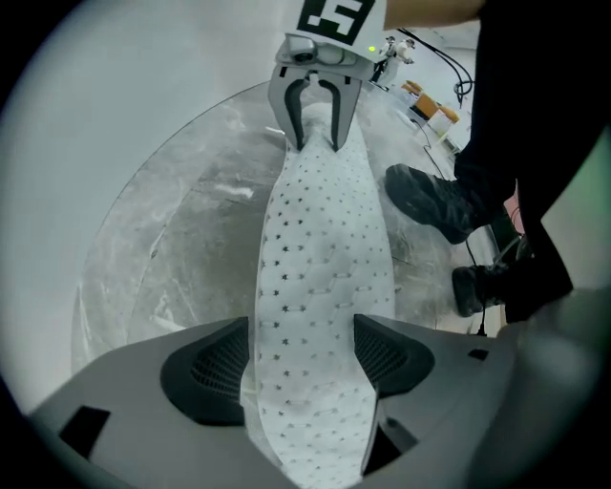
**camera to the surface at column 202, row 215 distance pls
1. 23.7 inches 2. 5.4 inches 3. 14.5 inches 4. 8.8 inches**
2

**How far away does the surface at column 274, row 159 sit from the point where this was shot?
1. 7.6 inches 2. 4.1 inches**
1

**quick check: the surface at column 178, row 297 or the surface at column 194, row 171 closer to cam?
1. the surface at column 194, row 171 2. the surface at column 178, row 297**
2

**Say which is more distant from the camera: the surface at column 410, row 249 or the surface at column 225, row 279.
1. the surface at column 225, row 279 2. the surface at column 410, row 249**
2

**If I'm looking through this camera, how far away is the surface at column 235, row 254?
1. 10.1 inches 2. 5.3 inches**
2

**Estimate, in the real 3D scene, the distance from the surface at column 202, row 215 to the surface at column 274, row 159.
1. 5.1 inches 2. 39.4 inches 3. 19.9 inches 4. 10.0 inches**
1

